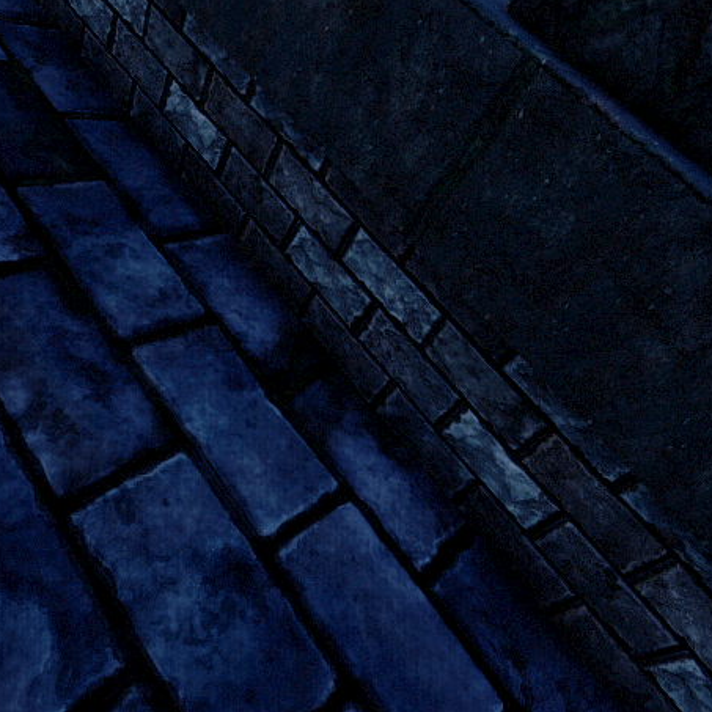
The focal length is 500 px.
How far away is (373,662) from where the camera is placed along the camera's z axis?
1.18 meters

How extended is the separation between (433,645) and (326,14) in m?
1.59

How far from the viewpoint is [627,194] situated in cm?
93

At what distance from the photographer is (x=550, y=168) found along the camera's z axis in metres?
1.01

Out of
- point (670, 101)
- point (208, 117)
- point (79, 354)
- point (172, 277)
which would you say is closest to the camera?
point (670, 101)

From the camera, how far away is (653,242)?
938 mm

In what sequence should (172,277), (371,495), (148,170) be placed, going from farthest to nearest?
1. (148,170)
2. (172,277)
3. (371,495)

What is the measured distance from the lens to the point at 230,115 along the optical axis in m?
1.59

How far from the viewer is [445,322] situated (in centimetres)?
133

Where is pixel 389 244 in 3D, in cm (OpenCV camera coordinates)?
(9, -31, 136)

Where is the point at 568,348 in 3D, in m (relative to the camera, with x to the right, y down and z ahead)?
(0.49, -0.02, 1.13)

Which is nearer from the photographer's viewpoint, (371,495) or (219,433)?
(219,433)

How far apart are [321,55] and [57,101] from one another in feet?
3.70

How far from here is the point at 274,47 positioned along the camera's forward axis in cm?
138

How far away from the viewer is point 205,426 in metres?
1.31

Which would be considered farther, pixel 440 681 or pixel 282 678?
pixel 440 681

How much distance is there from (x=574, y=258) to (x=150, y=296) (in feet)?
3.75

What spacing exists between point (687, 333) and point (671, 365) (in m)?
0.08

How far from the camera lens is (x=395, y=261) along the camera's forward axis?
1370mm

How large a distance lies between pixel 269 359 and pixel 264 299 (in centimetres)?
24

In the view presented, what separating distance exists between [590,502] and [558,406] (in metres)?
0.25

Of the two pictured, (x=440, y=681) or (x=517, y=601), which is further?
(x=517, y=601)

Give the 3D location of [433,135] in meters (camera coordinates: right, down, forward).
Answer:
(0.19, -0.54, 1.16)
